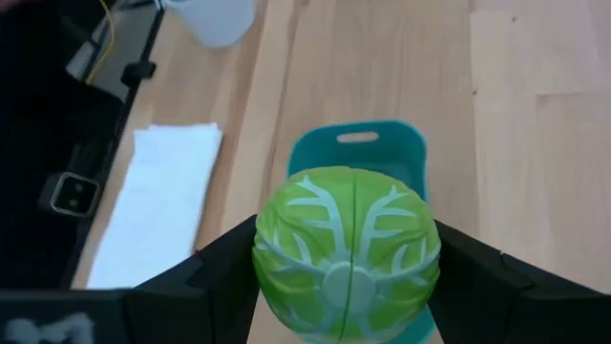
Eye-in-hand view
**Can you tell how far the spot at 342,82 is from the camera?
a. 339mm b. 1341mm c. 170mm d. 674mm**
a

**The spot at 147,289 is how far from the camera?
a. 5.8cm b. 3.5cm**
a

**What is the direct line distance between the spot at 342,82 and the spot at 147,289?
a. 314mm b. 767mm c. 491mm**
a

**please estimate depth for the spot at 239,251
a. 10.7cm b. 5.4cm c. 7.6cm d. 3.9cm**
c

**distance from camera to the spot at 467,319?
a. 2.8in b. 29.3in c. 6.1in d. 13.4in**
a

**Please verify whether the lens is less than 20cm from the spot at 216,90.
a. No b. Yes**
a

